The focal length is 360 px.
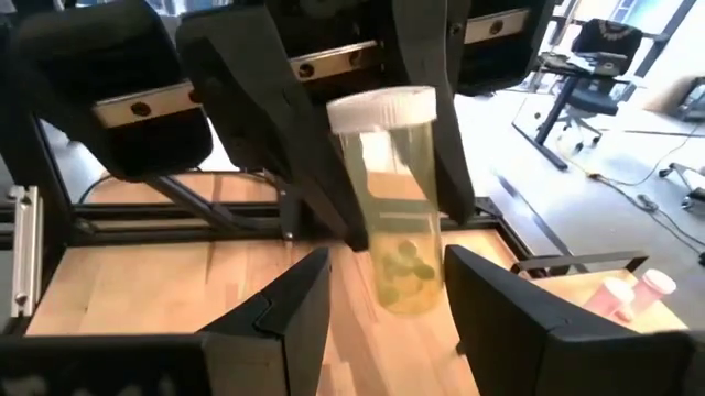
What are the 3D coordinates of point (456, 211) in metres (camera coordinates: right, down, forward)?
(0.032, 0.004, 0.119)

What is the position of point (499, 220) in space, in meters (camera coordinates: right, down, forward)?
(0.281, 0.045, 0.715)

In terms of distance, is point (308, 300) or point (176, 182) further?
point (176, 182)

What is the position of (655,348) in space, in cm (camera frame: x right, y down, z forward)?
(3.3, 1.7, 3.9)

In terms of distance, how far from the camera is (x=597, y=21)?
9.997ft

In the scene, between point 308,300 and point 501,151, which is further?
point 501,151

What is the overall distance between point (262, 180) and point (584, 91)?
11.022ft

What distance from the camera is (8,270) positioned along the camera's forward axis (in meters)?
0.419

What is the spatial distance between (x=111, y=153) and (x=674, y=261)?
290.1cm

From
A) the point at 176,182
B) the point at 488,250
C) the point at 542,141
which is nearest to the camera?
the point at 176,182

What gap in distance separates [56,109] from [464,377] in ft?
1.604

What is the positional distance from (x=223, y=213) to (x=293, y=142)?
0.464 meters

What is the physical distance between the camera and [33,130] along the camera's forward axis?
383mm

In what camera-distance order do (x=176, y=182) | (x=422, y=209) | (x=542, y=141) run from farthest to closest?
(x=542, y=141), (x=176, y=182), (x=422, y=209)

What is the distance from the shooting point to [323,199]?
0.107m

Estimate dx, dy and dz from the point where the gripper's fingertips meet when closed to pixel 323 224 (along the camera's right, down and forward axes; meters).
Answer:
(-0.072, 0.027, 0.498)

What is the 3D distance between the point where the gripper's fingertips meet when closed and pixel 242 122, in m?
0.064

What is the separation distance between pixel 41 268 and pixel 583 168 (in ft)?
11.080

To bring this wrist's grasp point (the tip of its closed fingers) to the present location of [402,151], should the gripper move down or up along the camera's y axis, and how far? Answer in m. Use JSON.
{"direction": "up", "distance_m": 0.031}

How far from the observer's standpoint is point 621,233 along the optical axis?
2.297 metres

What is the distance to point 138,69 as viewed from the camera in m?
0.110

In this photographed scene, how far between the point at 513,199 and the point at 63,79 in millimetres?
2531

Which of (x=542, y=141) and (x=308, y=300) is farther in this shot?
(x=542, y=141)

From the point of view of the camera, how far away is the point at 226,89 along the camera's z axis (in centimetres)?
10.8

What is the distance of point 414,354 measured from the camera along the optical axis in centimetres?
46.8

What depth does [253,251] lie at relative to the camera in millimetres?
550

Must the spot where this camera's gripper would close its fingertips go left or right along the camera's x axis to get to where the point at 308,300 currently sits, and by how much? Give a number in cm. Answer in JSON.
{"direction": "left", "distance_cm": 2.1}
